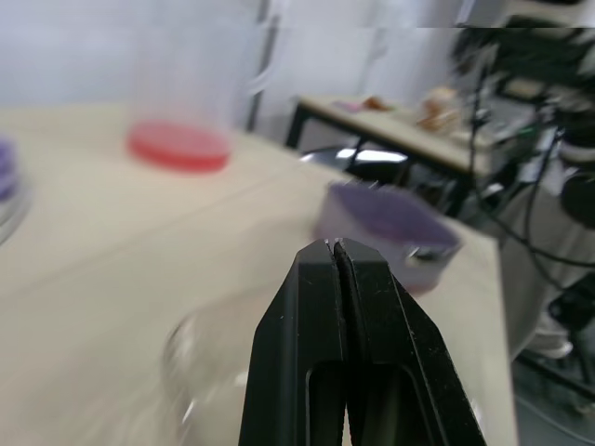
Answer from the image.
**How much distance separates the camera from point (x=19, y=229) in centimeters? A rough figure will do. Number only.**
34

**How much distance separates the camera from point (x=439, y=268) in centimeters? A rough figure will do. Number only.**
42

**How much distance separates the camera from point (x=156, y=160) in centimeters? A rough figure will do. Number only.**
53

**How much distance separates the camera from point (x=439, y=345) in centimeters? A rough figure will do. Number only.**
6

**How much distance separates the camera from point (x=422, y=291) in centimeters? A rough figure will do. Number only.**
44

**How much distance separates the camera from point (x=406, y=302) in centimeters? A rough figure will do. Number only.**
7

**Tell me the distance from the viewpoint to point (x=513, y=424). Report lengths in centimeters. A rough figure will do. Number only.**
30

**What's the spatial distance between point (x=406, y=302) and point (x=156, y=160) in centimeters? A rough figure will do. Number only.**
53

